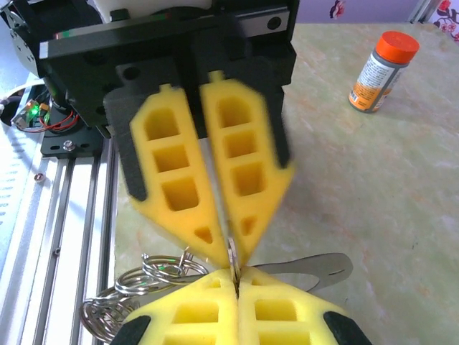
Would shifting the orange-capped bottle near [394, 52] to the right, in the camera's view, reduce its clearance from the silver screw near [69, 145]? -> No.
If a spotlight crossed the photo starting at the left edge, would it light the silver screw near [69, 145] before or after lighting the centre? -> Before.
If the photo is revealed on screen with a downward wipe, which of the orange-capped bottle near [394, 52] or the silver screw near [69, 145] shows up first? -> The orange-capped bottle.
